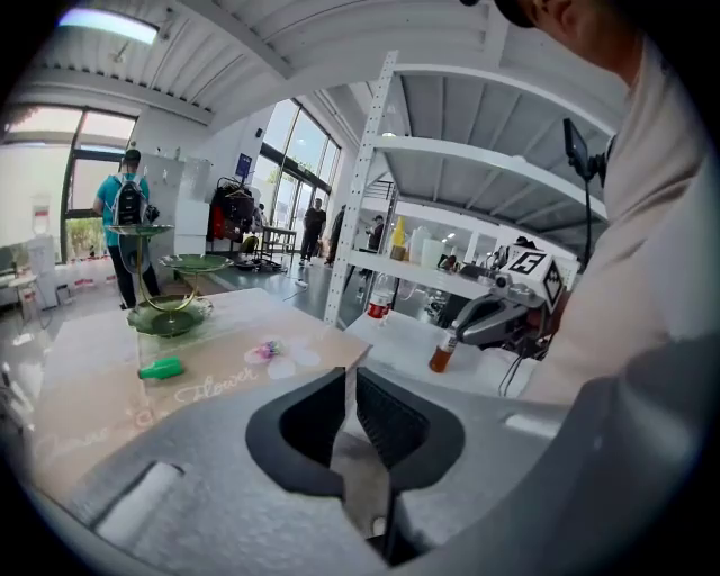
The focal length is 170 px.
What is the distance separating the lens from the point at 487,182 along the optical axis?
1.723 ft

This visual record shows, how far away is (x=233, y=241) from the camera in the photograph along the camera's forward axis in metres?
2.62

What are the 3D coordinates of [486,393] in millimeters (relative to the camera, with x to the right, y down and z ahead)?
(509, 425, 502)

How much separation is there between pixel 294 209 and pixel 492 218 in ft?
16.60

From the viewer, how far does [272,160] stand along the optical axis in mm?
3384

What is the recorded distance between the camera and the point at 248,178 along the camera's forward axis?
2794 millimetres

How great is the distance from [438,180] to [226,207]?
3.14 m

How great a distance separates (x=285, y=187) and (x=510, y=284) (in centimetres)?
526.0

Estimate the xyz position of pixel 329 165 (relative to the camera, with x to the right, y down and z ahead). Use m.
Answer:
(-0.988, -4.328, 5.394)

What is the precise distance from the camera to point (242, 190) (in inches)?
93.23

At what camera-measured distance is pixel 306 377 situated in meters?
0.34

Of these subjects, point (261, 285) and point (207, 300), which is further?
point (261, 285)

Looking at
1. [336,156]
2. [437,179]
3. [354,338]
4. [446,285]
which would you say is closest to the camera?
[446,285]

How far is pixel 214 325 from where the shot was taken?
1.326 ft

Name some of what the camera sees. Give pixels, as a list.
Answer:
- green tiered leaf-dish stand [170,307]

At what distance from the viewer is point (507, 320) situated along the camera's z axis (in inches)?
7.02

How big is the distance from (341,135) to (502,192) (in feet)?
22.00

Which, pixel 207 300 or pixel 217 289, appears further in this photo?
pixel 217 289
